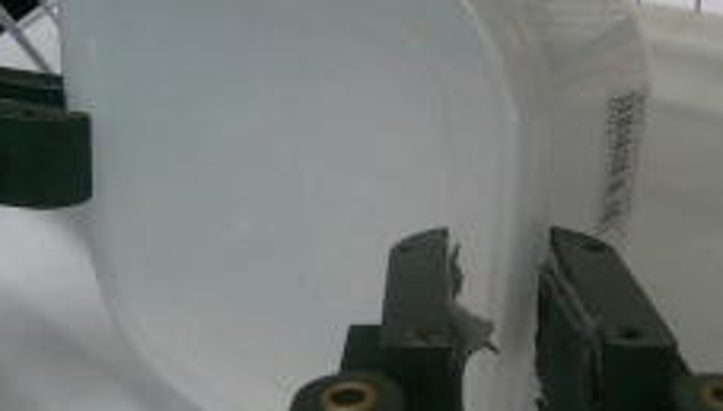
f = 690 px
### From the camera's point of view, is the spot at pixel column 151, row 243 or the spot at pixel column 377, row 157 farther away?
the spot at pixel column 151, row 243

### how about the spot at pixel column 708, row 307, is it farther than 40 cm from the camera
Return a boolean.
false

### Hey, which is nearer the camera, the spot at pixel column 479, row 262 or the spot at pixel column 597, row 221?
the spot at pixel column 479, row 262

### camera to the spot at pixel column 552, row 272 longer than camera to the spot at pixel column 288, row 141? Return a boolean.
false

